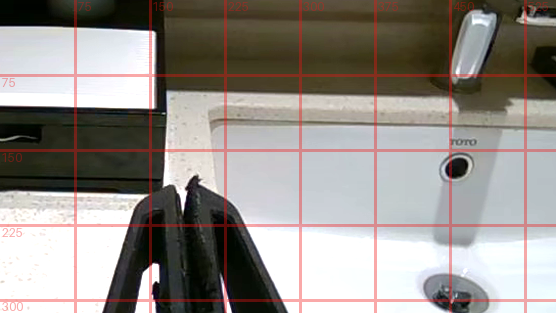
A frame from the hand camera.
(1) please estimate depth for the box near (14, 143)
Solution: ~442 mm
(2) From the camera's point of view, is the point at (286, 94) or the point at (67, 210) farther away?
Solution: The point at (286, 94)
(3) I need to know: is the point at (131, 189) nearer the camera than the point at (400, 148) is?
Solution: Yes
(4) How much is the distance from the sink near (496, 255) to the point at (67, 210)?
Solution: ~450 mm
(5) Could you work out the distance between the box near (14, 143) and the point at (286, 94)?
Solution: ~290 mm
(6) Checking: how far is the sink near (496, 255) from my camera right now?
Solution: ~716 mm
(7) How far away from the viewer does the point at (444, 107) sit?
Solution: ~667 mm
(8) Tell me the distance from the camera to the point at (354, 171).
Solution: ~669 mm
